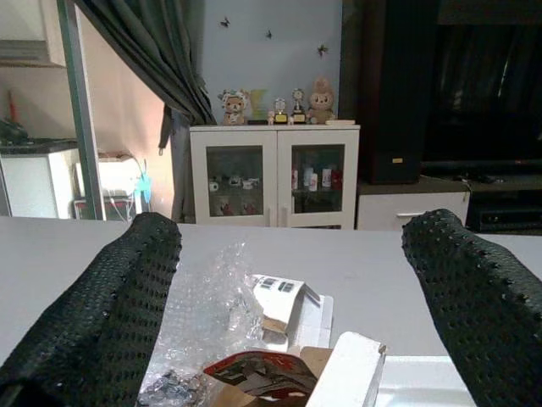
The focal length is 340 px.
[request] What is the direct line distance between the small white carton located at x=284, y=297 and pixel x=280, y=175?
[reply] Roughly 39.8 inches.
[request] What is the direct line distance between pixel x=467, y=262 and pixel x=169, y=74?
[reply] Roughly 58.9 inches.
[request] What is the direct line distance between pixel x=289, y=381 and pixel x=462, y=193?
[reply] Roughly 53.4 inches.
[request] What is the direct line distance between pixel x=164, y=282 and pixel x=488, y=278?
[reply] Roughly 2.8 inches.
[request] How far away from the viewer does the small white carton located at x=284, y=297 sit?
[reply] Maybe 11.9 inches.
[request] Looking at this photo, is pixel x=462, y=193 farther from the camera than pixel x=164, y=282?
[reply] Yes
